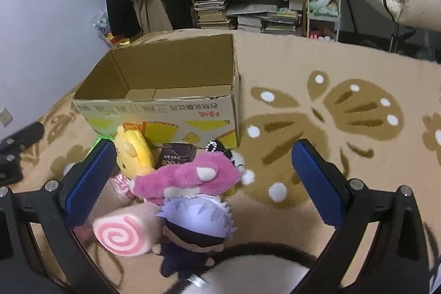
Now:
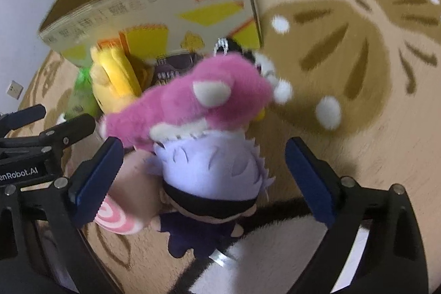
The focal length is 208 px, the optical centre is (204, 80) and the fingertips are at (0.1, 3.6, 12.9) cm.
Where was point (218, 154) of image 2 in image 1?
[204, 207]
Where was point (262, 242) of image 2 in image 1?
[227, 271]
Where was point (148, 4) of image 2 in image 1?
[170, 111]
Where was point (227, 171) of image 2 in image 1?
[208, 217]
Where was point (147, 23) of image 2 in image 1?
[165, 121]
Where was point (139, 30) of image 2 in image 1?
[158, 124]
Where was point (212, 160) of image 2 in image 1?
[200, 210]
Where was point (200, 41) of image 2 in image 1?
[197, 139]
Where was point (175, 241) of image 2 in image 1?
[167, 263]
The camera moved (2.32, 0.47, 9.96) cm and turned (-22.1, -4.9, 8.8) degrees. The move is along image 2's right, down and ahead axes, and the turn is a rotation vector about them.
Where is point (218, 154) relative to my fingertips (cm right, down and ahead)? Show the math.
In image 1: (204, 207)
Lens distortion: too large to triangulate
Estimated depth: about 11.8 cm
Right of the camera = (x - centre x) * depth / focal length = (218 - 204) * 11.8 / 208 = 0.8 cm
Down from the camera = (y - centre y) * depth / focal length = (154 - 80) * 11.8 / 208 = 4.2 cm
From the fingertips = (right, down, depth) - fingertips = (0.8, 4.2, 11.8) - (0.1, 3.6, 12.9) = (0.7, 0.6, -1.1) cm
Between the fingers? yes
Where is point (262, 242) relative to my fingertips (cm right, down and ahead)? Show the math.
In image 1: (227, 271)
Lens distortion: too large to triangulate
Estimated depth: about 11.9 cm
Right of the camera: about 4.5 cm
Down from the camera: about 12.4 cm
From the fingertips = (right, down, depth) - fingertips = (4.5, 12.4, 11.9) - (0.1, 3.6, 12.9) = (4.4, 8.8, -1.0) cm
Between the fingers? no
